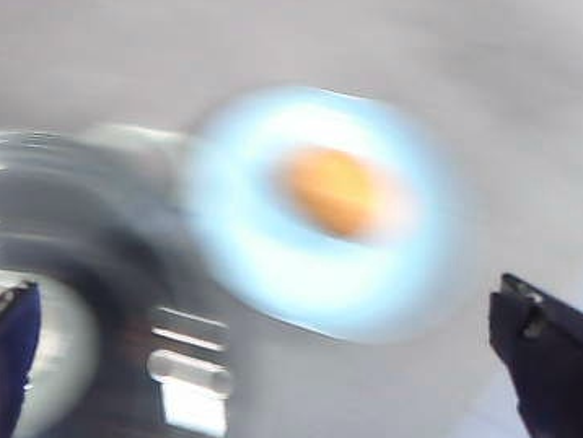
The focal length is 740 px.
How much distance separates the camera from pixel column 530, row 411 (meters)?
About 0.12 m

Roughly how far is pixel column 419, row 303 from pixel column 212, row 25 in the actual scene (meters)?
About 0.29 m

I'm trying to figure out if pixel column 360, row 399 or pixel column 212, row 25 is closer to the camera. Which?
Pixel column 360, row 399

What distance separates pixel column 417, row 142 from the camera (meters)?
About 0.62 m

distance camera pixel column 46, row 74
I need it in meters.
About 0.56 m

